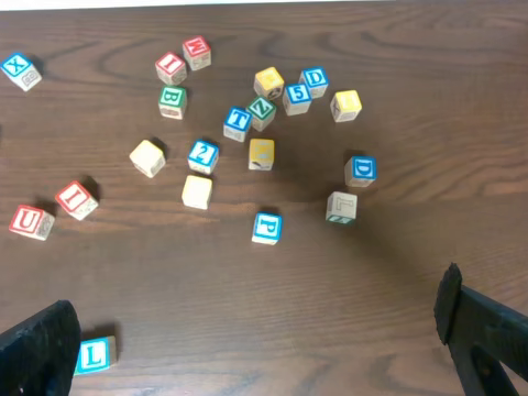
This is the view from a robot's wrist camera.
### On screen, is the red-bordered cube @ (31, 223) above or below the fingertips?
above

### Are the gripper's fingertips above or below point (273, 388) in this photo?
above

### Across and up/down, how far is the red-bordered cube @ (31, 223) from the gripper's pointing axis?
left by 9.9 in, then down by 4.8 in

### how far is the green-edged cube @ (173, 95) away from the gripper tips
16.5 in

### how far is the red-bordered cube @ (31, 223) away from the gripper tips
15.5 in

